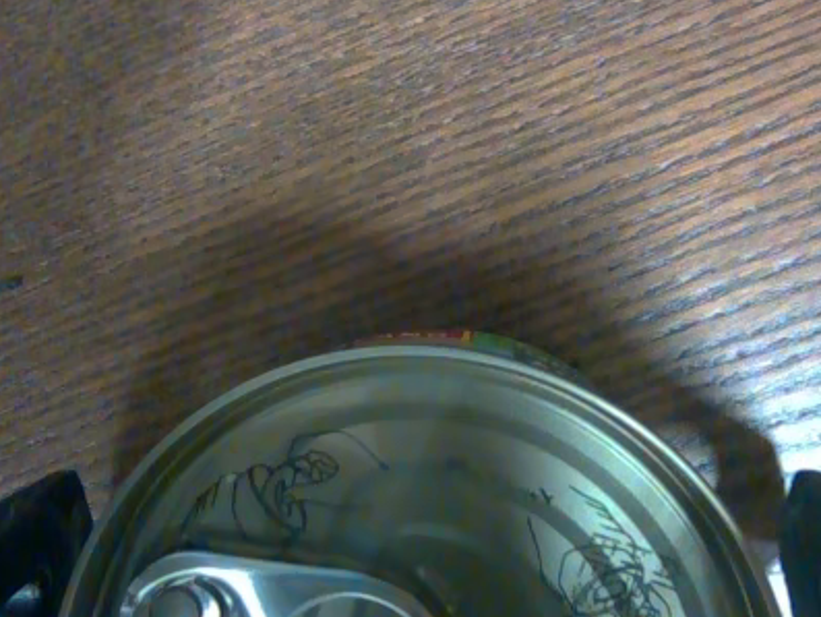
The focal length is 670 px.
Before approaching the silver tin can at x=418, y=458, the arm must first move 0.2 cm left and 2.1 cm up.
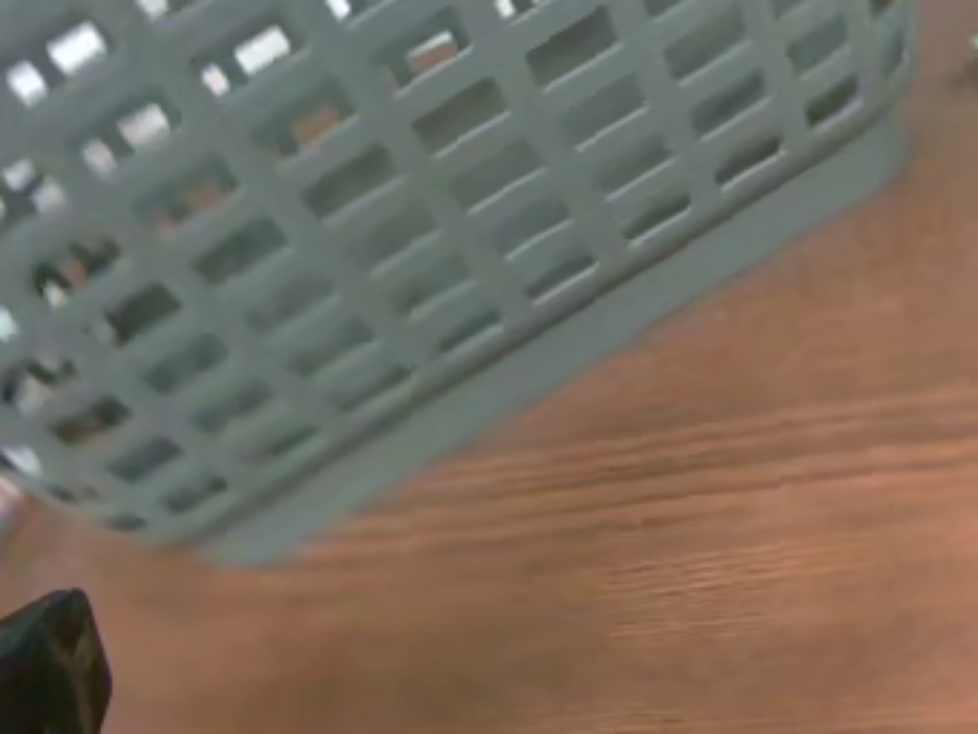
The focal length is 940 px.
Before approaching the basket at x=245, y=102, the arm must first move 8.8 cm left and 1.8 cm up.
